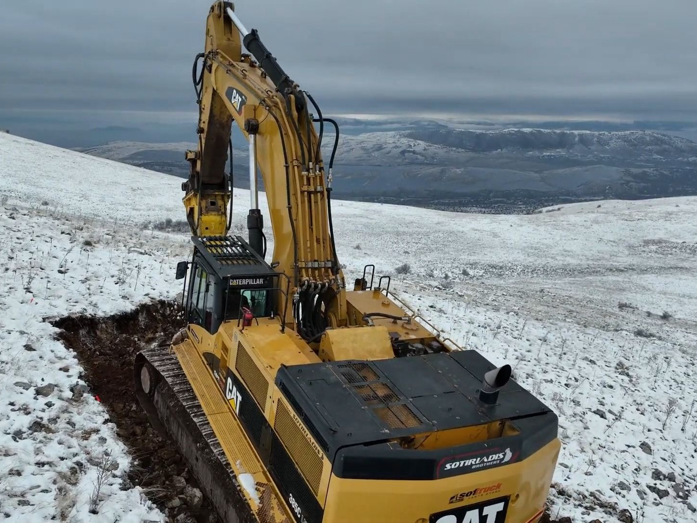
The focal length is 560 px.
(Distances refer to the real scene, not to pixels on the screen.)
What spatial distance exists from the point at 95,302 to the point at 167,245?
25.0 feet

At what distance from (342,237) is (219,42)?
66.9 feet

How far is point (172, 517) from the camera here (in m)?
7.08

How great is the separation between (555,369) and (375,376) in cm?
811

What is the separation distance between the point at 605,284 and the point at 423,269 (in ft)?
26.9

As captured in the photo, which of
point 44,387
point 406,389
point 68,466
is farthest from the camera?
point 44,387

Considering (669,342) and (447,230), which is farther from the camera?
(447,230)

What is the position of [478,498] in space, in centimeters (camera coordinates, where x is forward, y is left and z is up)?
(538, -125, -227)

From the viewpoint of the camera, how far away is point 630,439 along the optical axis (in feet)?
35.3

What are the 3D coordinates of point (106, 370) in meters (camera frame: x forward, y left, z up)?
(10.26, 4.48, -2.02)

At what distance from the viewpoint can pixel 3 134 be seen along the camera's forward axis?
4548 cm

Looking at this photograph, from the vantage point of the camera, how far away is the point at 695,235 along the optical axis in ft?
115

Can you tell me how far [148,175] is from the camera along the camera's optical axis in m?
44.9

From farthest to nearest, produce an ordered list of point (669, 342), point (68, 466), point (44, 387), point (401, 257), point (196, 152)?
point (401, 257), point (669, 342), point (196, 152), point (44, 387), point (68, 466)

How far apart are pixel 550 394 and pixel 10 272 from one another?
11.8m

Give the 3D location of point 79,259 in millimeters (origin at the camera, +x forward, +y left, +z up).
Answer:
(13739, 6685, 54)

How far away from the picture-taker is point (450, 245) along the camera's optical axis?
100.0 ft

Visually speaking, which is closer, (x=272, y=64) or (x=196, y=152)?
(x=272, y=64)

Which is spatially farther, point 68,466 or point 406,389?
point 68,466

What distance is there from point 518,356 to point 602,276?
1573 centimetres

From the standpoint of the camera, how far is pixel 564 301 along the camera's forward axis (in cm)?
2032

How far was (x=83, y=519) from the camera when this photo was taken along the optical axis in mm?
6522

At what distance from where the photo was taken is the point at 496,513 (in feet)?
18.3
